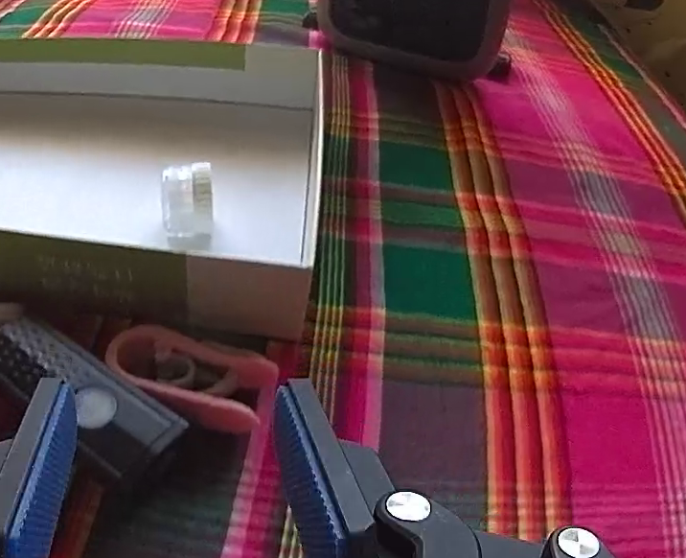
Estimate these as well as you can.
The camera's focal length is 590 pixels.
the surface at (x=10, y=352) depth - 14.8 cm
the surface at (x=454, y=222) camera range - 25.3 cm
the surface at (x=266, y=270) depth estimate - 17.3 cm
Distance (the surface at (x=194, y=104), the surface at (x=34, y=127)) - 8.4 cm
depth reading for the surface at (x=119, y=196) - 23.1 cm
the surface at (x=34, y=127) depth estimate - 25.8 cm
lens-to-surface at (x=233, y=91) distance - 28.4 cm
